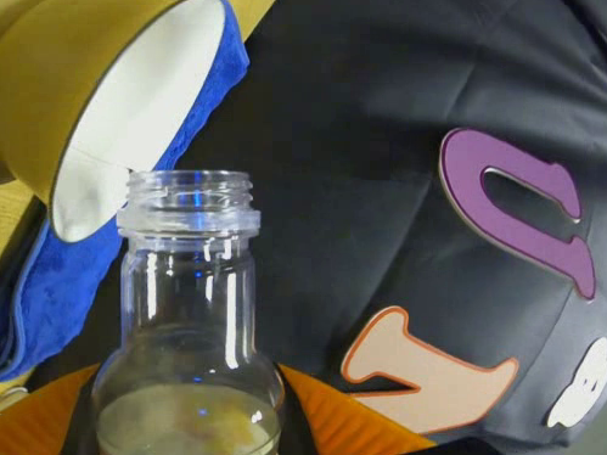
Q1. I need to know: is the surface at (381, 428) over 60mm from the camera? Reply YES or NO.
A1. YES.

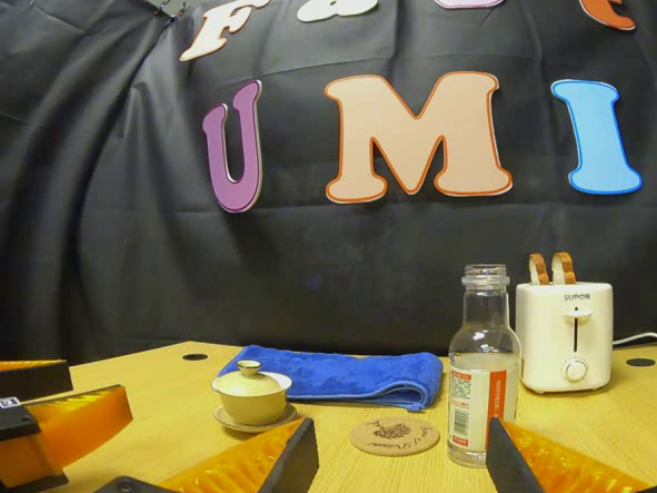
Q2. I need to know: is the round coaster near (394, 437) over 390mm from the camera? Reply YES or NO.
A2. NO.

